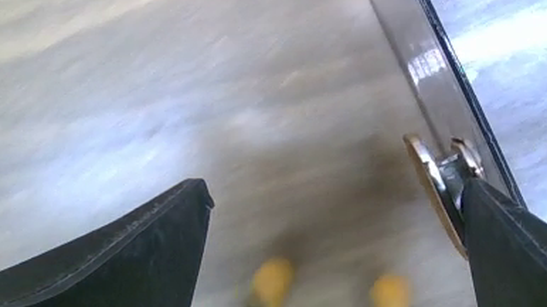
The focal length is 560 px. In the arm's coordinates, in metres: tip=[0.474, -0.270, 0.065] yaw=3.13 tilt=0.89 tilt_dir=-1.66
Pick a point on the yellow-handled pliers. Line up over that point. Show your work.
Yellow-handled pliers: pixel (271, 286)
Going straight down, the gripper lands at: (326, 179)
Error right in the picture ≈ -0.019 m
Error up in the picture ≈ -0.032 m
Picture right, in the arm's axes = (cos(yaw), sin(yaw)) = (cos(3.13), sin(3.13)) = (-1.000, 0.012)
Picture up, in the arm's axes = (-sin(yaw), cos(yaw)) = (-0.012, -1.000)
Move = error right · picture right + error up · picture up = -0.019 · (-1.000, 0.012) + (-0.032) · (-0.012, -1.000) = (0.019, 0.032) m
New position = tip + move = (0.474, -0.270) + (0.019, 0.032) = (0.493, -0.238) m
Distance to move = √(0.019² + 0.032²) = 0.037 m
Already lined up (within 0.02 m)? 0.037 ≥ 0.02, so no
